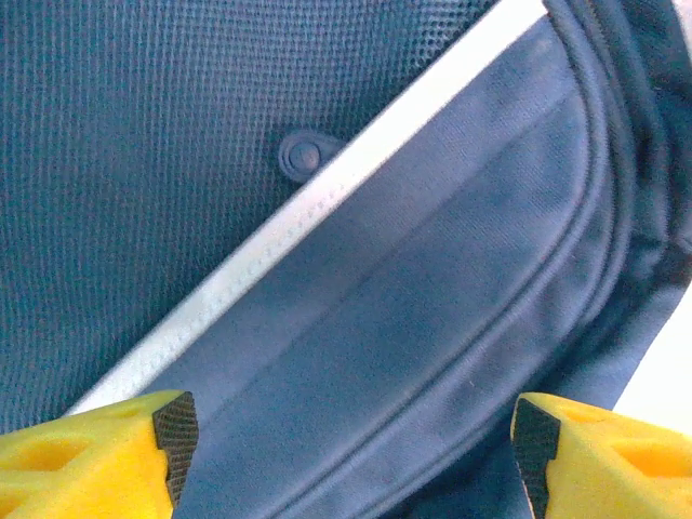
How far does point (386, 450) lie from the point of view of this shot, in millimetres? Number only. 125
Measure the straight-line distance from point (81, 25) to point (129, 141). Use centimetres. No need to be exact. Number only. 3
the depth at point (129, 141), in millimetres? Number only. 105
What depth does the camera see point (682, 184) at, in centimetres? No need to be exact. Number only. 12
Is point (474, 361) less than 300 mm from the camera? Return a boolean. true
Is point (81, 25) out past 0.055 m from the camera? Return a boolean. true
